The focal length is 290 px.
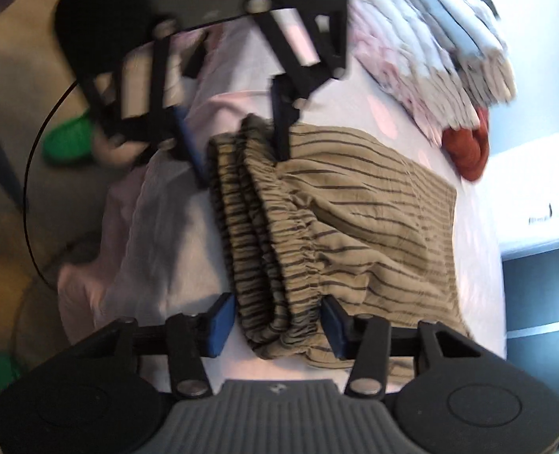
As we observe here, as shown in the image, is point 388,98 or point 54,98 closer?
point 388,98

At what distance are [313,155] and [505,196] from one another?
285.6 cm

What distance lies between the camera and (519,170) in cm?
207.9

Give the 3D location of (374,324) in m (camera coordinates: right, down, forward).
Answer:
(0.030, 0.031, 0.088)

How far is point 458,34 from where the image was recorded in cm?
31.5

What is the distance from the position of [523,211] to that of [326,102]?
269.4cm

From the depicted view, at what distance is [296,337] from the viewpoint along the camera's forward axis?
0.137 meters

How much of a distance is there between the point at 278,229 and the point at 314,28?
9.0 centimetres

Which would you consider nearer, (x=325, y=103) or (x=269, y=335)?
(x=269, y=335)

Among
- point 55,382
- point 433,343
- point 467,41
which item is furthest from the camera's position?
point 467,41

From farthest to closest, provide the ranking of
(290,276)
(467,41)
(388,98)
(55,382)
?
1. (388,98)
2. (467,41)
3. (290,276)
4. (55,382)

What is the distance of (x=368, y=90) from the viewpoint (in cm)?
42.0

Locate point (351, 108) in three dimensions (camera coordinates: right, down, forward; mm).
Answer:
(95, -158, 366)

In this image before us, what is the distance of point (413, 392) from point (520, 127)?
2.953 m

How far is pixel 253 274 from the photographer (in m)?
0.149

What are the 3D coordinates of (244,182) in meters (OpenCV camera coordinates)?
(-0.017, -0.022, 0.146)

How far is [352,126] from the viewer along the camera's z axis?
1.152 feet

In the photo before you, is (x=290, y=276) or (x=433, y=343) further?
(x=290, y=276)

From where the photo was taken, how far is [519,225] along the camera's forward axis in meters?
1.989

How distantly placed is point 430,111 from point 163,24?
506 millimetres

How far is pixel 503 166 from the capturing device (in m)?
2.221

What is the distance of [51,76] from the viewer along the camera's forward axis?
596mm

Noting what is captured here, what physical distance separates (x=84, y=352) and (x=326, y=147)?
197 mm
